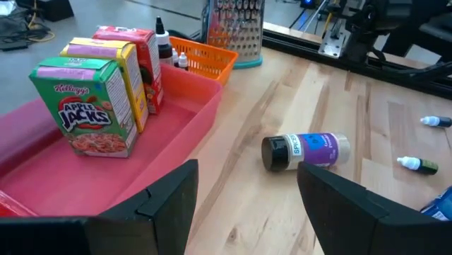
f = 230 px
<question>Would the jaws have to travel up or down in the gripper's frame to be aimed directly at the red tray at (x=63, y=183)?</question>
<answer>Move down.</answer>
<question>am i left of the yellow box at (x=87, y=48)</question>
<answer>No</answer>
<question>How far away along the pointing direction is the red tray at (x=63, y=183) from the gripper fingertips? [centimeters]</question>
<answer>Estimated 13.7 centimeters.</answer>
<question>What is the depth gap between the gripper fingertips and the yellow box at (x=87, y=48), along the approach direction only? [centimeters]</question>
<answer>Roughly 17.5 centimeters.</answer>
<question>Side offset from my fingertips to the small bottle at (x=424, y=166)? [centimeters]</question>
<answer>I'd say 27.1 centimeters right.</answer>
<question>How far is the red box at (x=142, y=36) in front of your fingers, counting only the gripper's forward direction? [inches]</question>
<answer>8.9 inches more.</answer>
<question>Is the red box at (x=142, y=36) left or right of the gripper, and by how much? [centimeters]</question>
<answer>Roughly 12.3 centimeters left.</answer>
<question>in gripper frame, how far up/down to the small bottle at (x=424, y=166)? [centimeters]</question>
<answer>Go 10.5 centimeters down.</answer>
